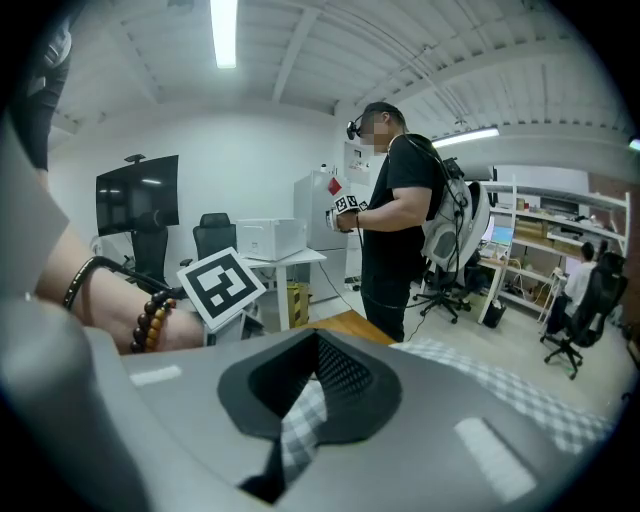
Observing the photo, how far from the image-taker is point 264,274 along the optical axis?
1731 millimetres

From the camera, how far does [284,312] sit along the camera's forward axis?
1.035 m

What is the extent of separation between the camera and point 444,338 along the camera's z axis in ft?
3.309

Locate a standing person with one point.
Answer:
(395, 235)

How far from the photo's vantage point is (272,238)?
82.1 centimetres
